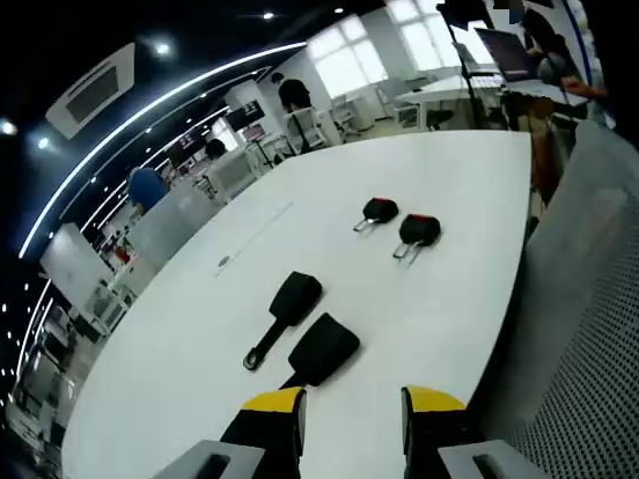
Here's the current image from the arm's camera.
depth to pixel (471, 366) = 20.3cm
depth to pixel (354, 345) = 23.9cm
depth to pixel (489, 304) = 27.7cm
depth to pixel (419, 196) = 54.9cm
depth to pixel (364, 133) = 401.2cm
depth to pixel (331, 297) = 32.8cm
